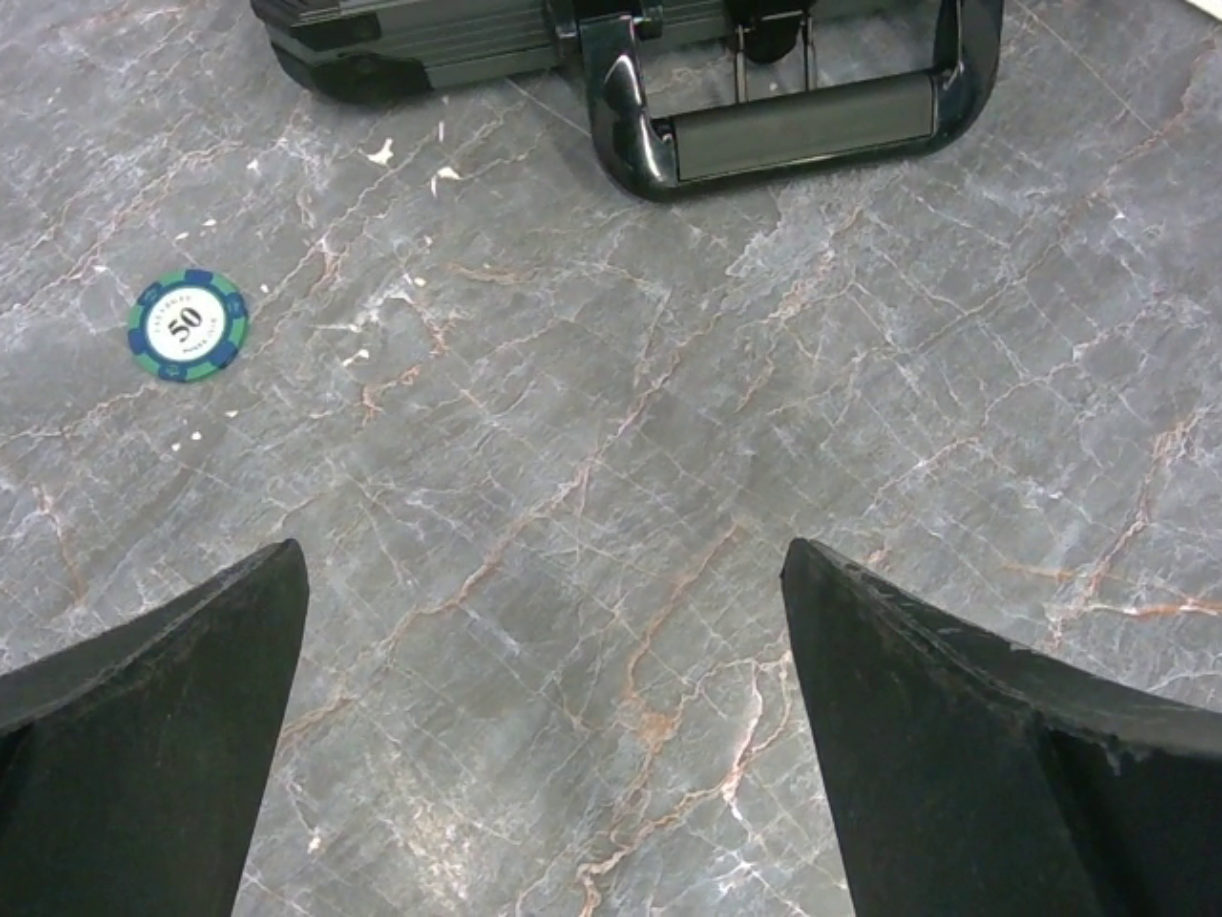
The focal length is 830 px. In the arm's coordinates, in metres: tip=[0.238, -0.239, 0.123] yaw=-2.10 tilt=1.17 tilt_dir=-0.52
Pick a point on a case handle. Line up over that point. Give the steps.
Case handle: at (894, 115)
Going straight down, the gripper lands at: (551, 622)
Gap right in the image ≈ 0.114 m
Gap up in the image ≈ 0.162 m
Image right, in the arm's axes = (cos(yaw), sin(yaw)) = (cos(-2.10), sin(-2.10)) = (-0.505, -0.863)
Image up, in the arm's axes = (-sin(yaw), cos(yaw)) = (0.863, -0.505)
Move = gap right × image right + gap up × image up = 0.114 × (-0.505, -0.863) + 0.162 × (0.863, -0.505) = (0.082, -0.180) m
Goal = tip + move = (0.238, -0.239) + (0.082, -0.180) = (0.320, -0.419) m
Distance to move = √(0.082² + (-0.180)²) = 0.198 m
Lined up already (within 0.02 m)? 0.198 ≥ 0.02, so no
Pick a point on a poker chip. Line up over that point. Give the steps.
Poker chip: at (189, 316)
Going straight down, the gripper lands at: (551, 622)
Gap right in the image ≈ -0.121 m
Gap up in the image ≈ 0.100 m
Image right, in the arm's axes = (cos(yaw), sin(yaw)) = (cos(-2.10), sin(-2.10)) = (-0.505, -0.863)
Image up, in the arm's axes = (-sin(yaw), cos(yaw)) = (0.863, -0.505)
Move = gap right × image right + gap up × image up = -0.121 × (-0.505, -0.863) + 0.100 × (0.863, -0.505) = (0.147, 0.054) m
Goal = tip + move = (0.238, -0.239) + (0.147, 0.054) = (0.385, -0.185) m
Distance to move = √(0.147² + 0.054²) = 0.157 m
Lined up already (within 0.02 m)? 0.157 ≥ 0.02, so no
